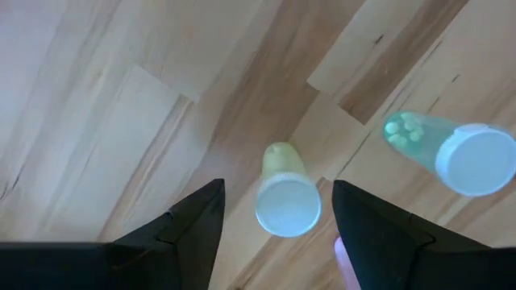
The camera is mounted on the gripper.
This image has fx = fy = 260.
Q1. Before grasping the green bottle at (450, 151), what lateral and vertical alignment move is needed?
A1. 0.063 metres to the right and 0.020 metres up, then it's aligned.

Q2. What's the z-distance of the upright yellow bottle at (287, 200) from the camera?
A2. Looks like 0.101 metres.

